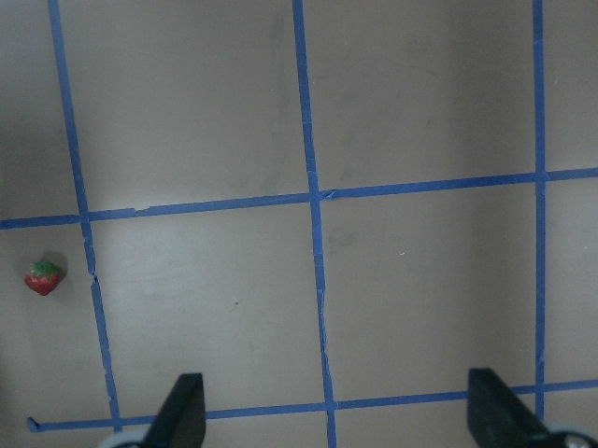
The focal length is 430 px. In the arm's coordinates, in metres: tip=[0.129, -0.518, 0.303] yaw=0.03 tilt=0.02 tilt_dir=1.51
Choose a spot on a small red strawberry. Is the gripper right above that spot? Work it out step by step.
Small red strawberry: pixel (42, 279)
Spot straight below the gripper: (314, 255)
Error right in the picture ≈ -0.278 m
Error up in the picture ≈ -0.013 m
Picture right, in the arm's axes = (cos(yaw), sin(yaw)) = (cos(0.03), sin(0.03)) = (1.000, 0.030)
Picture up, in the arm's axes = (-sin(yaw), cos(yaw)) = (-0.030, 1.000)
Move = error right × picture right + error up × picture up = -0.278 × (1.000, 0.030) + (-0.013) × (-0.030, 1.000) = (-0.278, -0.021) m
Goal = tip + move = (0.129, -0.518) + (-0.278, -0.021) = (-0.149, -0.539) m
Length of the move = √((-0.278)² + (-0.021)²) = 0.279 m
Lined up (within 0.02 m)? 0.279 ≥ 0.02, so no
